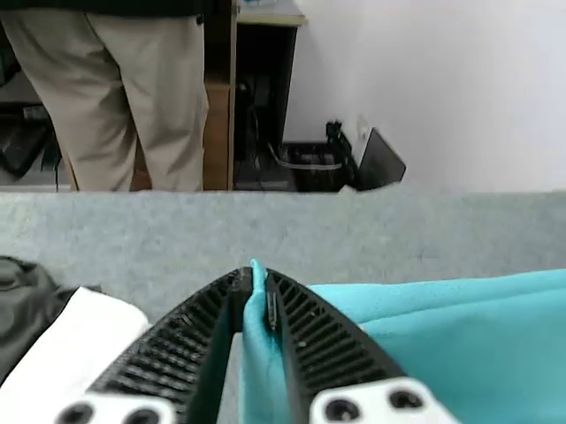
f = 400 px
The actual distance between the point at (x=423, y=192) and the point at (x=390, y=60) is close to 62.3 centimetres.
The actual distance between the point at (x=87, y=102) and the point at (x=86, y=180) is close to 22.1 centimetres.
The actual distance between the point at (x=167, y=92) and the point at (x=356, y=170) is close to 75.7 centimetres.
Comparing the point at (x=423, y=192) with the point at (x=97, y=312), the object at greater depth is the point at (x=423, y=192).
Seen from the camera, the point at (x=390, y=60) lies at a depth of 113.4 centimetres.
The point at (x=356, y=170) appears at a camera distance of 139.6 centimetres.
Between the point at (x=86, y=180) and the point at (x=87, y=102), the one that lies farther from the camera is the point at (x=86, y=180).
